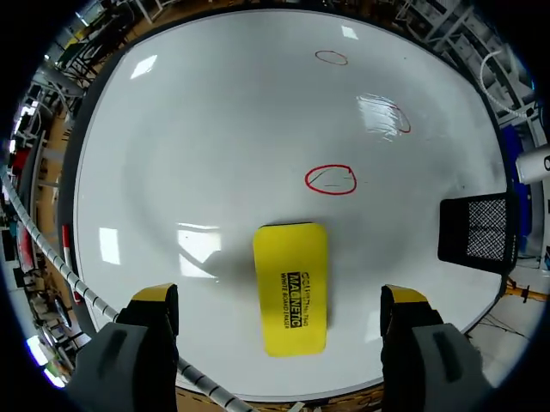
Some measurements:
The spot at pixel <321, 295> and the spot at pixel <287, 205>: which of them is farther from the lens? the spot at pixel <287, 205>
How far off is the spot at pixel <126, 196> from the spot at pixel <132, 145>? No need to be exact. 59 mm
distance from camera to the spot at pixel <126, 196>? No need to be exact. 141 mm
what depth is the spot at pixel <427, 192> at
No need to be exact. 147 mm
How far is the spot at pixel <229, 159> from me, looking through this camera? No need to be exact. 145 mm
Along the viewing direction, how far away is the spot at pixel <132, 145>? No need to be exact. 144 mm
